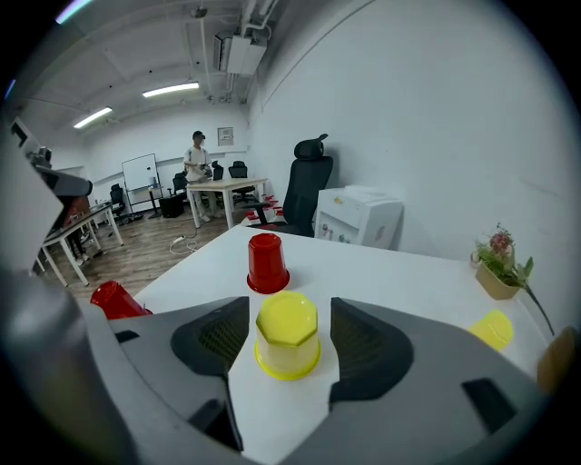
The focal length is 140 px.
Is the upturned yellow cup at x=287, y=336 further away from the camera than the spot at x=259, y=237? no
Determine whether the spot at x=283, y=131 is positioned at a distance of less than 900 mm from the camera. no
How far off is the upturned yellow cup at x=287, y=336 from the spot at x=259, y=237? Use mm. about 150 mm
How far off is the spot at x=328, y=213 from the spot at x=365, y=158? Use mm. about 420 mm
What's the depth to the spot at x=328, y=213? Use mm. about 623 mm
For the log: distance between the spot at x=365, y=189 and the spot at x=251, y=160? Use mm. about 3741 mm
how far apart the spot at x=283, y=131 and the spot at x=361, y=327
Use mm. about 1991 mm
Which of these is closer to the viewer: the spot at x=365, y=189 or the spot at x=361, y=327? the spot at x=361, y=327
